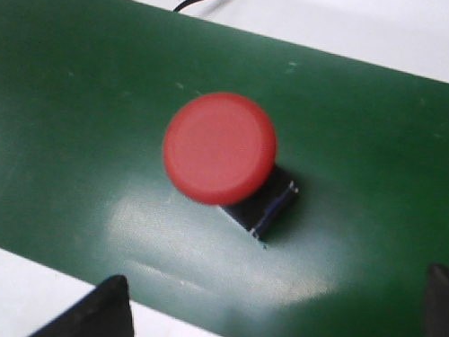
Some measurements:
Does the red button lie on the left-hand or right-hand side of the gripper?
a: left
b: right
a: left
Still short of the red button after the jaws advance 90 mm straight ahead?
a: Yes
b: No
b: No
